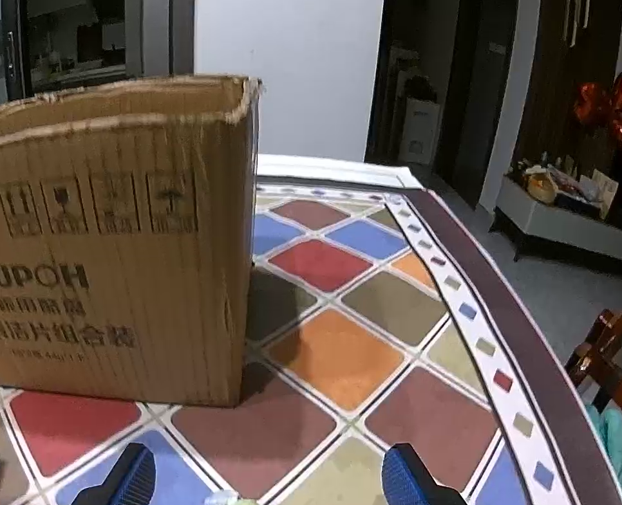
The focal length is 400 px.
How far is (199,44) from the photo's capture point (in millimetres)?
1145

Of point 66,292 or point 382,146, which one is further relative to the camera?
point 382,146

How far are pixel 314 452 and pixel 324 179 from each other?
41.3cm

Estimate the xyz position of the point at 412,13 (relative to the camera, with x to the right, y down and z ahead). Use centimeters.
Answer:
(100.6, -235.3, 324.6)

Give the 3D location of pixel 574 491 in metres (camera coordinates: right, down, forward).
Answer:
(0.161, 0.126, 0.164)

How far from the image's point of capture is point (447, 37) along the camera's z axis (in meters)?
2.928

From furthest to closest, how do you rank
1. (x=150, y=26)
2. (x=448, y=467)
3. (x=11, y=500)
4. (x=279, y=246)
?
(x=150, y=26) > (x=279, y=246) > (x=448, y=467) > (x=11, y=500)

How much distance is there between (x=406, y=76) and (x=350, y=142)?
2.378 metres

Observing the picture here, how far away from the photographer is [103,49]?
2.958m

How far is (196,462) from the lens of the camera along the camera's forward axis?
0.544 feet

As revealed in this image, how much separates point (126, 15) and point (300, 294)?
1.547 metres

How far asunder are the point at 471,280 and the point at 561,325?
1.671 meters

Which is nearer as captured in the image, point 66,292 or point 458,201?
point 66,292

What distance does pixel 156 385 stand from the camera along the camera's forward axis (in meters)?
0.182

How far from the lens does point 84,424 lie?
6.81 inches

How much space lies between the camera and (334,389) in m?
0.219

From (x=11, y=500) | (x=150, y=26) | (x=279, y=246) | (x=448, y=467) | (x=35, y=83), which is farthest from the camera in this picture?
(x=35, y=83)

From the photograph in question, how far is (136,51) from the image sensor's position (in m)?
1.338

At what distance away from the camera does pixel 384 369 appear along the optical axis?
0.237m

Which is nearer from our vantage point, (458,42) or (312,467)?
(312,467)

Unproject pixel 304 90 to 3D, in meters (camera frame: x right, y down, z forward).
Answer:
(-0.009, -0.550, 1.262)

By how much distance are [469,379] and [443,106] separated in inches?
131.92

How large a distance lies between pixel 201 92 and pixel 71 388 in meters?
0.201
